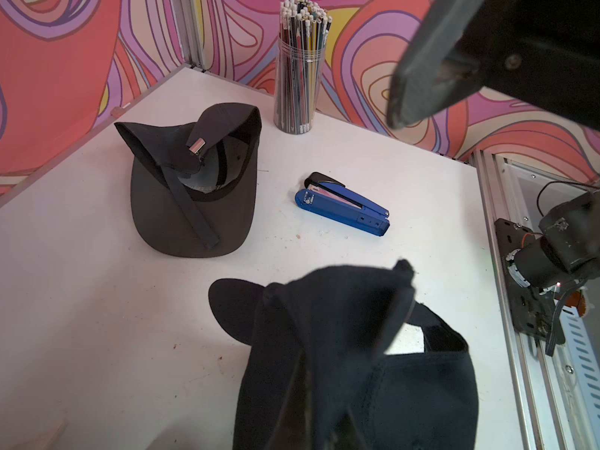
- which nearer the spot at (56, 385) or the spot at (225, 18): the spot at (56, 385)
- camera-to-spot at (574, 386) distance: 314 mm
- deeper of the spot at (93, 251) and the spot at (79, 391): the spot at (93, 251)
